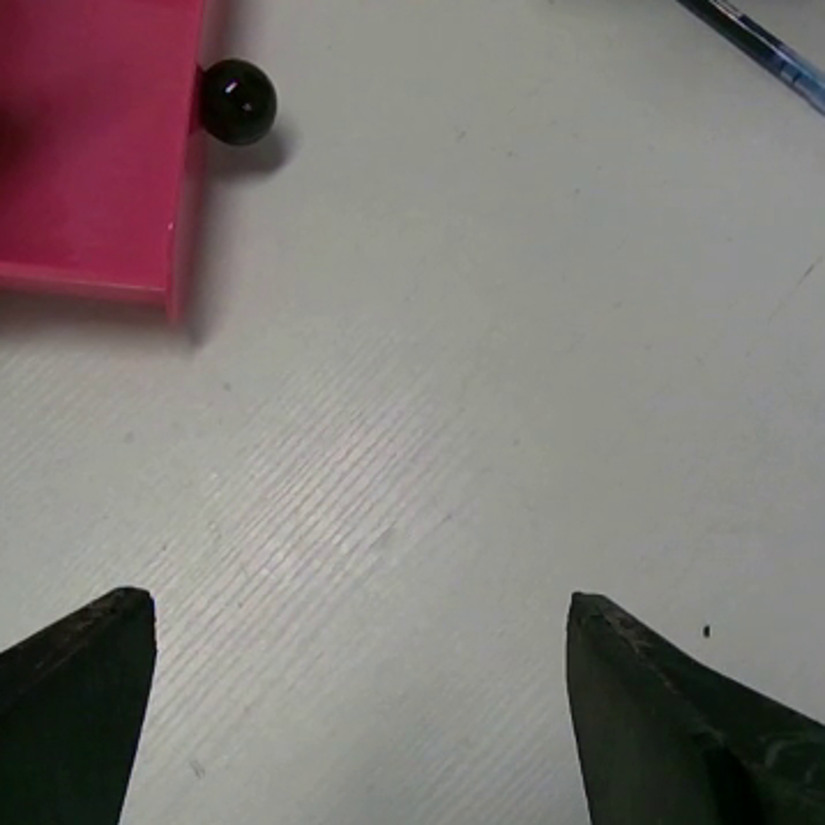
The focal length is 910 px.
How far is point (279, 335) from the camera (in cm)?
34.6
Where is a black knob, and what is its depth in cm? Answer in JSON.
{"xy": [238, 97], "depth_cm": 33.2}
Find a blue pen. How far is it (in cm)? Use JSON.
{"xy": [770, 54], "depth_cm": 37.9}
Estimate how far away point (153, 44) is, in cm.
36.2
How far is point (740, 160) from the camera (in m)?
0.370
